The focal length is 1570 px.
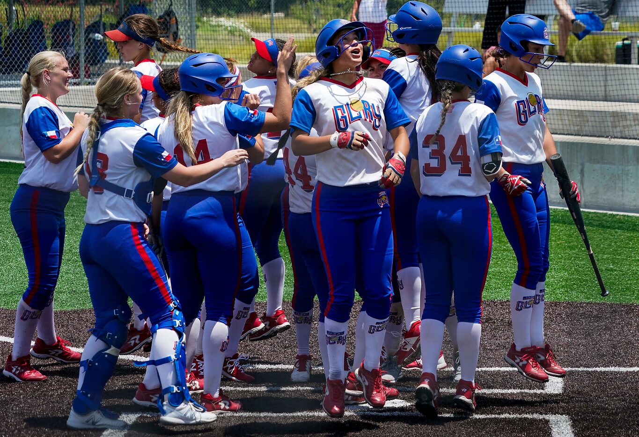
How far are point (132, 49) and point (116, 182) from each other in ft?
13.8

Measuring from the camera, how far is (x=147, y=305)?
26.9 feet

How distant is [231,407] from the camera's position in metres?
9.00

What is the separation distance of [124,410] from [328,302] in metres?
1.42

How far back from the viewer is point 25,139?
33.1ft

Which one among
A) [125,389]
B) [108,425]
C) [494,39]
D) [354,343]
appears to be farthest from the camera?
[494,39]

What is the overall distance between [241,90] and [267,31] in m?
20.5

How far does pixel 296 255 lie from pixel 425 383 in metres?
2.14

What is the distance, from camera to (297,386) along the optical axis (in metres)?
10.1

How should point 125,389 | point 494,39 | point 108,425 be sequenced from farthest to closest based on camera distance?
point 494,39
point 125,389
point 108,425

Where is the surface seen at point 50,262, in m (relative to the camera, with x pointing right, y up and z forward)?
(-1.74, -0.29, 10.14)

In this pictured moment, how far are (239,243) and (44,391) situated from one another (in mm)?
1820

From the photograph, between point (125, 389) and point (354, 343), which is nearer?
point (125, 389)

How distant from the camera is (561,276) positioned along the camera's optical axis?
622 inches

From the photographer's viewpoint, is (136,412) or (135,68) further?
(135,68)

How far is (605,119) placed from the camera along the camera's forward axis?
2286 centimetres

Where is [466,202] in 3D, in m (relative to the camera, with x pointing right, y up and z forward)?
(0.81, 0.09, 8.65)

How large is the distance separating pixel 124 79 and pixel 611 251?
32.3ft

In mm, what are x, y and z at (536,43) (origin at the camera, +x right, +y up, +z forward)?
(1364, 1098, 9859)

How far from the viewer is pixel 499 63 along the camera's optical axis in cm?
1090

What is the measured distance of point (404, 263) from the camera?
10.4m

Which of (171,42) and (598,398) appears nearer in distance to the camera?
(598,398)

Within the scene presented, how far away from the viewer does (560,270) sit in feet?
53.3
